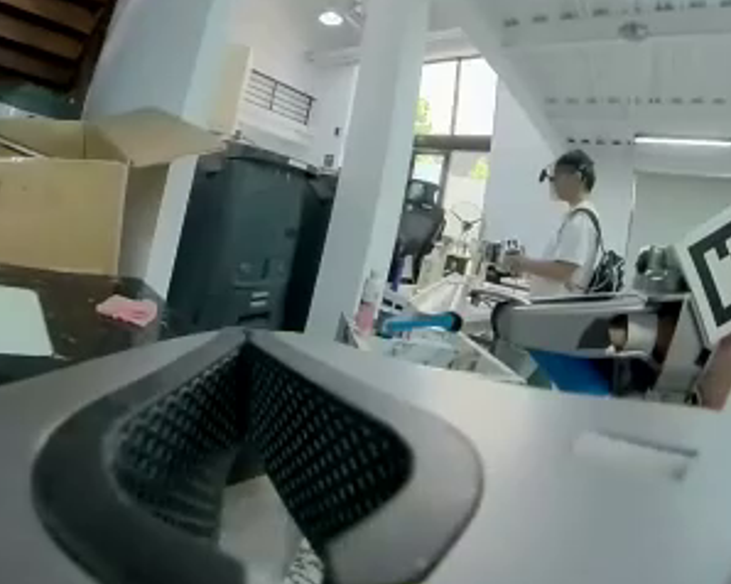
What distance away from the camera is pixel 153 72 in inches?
44.11

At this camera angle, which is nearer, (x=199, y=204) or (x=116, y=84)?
(x=199, y=204)

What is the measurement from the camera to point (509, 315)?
280 millimetres

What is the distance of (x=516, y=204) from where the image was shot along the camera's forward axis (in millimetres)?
5584

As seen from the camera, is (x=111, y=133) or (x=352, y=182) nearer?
(x=111, y=133)

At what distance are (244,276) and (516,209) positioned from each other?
510.6 cm

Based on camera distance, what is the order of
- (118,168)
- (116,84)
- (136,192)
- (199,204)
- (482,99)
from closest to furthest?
(118,168) < (136,192) < (199,204) < (116,84) < (482,99)

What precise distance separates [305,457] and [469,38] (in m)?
3.209

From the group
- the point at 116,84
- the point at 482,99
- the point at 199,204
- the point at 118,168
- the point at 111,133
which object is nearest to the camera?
the point at 118,168

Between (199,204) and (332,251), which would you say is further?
(332,251)

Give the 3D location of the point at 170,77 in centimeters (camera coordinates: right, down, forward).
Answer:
(-66.3, -73.6, 101.9)

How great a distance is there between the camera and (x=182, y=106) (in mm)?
953

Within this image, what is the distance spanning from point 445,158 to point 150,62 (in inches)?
208.53

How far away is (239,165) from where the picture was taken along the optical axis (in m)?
1.233

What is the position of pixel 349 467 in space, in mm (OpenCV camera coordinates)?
(-2, 39, 87)

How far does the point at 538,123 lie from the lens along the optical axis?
4281 millimetres

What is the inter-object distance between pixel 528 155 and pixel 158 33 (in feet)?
17.834

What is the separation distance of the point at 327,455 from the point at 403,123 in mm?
1655

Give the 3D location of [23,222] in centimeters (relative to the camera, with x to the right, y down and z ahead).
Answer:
(-70.0, -9.4, 55.6)

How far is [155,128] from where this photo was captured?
86.4 cm

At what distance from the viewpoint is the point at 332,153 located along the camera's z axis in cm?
480.3

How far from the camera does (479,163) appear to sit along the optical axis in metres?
5.601

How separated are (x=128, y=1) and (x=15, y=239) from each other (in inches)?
79.10
